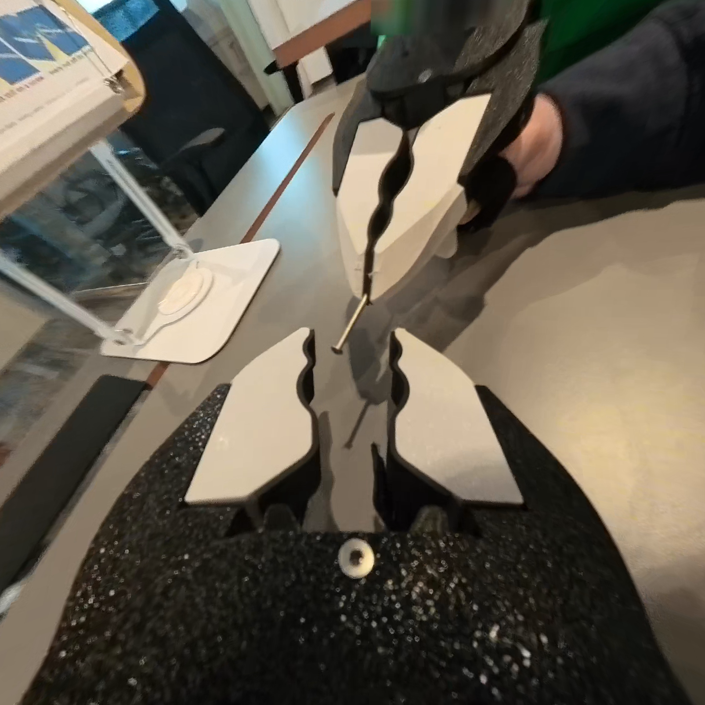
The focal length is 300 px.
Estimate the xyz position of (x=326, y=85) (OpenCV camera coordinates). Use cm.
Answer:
(-29.3, -302.9, 335.0)

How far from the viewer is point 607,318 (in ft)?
0.50

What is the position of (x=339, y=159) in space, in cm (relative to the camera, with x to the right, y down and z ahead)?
(-0.7, -9.8, 15.0)

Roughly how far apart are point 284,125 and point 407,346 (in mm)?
711

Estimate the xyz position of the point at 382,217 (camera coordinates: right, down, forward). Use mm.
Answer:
(13, -61, 135)

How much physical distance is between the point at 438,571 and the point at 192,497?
0.164 ft

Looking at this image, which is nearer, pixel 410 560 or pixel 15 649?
pixel 410 560

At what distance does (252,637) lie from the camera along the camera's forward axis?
41 millimetres

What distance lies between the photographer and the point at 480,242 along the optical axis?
21.8 cm

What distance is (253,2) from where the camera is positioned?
287.8 centimetres

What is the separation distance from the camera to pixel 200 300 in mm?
325

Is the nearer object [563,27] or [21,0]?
[563,27]

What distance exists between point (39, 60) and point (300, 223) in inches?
9.23

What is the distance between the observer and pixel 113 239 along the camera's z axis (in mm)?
2565

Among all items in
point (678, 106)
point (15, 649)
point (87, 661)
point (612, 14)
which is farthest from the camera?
point (612, 14)

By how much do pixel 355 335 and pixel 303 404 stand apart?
132 mm

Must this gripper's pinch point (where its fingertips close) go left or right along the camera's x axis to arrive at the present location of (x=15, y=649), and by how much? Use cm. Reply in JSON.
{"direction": "left", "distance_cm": 21.0}

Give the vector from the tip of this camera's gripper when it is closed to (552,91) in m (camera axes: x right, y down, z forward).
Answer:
(0.115, -0.143, 0.028)

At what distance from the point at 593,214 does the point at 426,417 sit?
0.669 ft

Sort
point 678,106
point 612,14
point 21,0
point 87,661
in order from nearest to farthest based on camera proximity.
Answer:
1. point 87,661
2. point 678,106
3. point 612,14
4. point 21,0

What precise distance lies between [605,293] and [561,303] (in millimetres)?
20

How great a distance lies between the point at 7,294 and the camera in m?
2.52

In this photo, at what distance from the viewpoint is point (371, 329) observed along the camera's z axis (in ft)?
0.69

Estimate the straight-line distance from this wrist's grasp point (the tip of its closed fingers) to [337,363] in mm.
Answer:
66

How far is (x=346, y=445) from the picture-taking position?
0.17 m

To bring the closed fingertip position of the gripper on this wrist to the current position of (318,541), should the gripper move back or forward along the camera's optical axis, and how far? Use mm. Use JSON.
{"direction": "back", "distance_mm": 92}

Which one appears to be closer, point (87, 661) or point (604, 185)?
point (87, 661)
